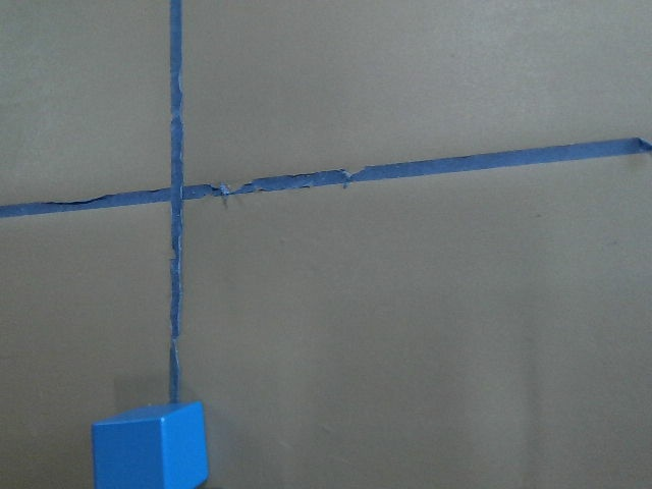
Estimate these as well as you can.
Input: How far into the scene is the point at (8, 377), counting from the camera? No need to be exact.
Output: 36 cm
Input: Does the gap between the lens and the point at (338, 103) exceed 44 cm?
Output: no
Input: What's the z-distance of the point at (45, 413) from the camera? No need to be exact.
Output: 35 cm
Input: I want to know how far the point at (55, 443) is from the camera. No need to be exact.
Output: 34 cm
Input: Under 20 cm from the camera, the point at (364, 274)?
Output: no
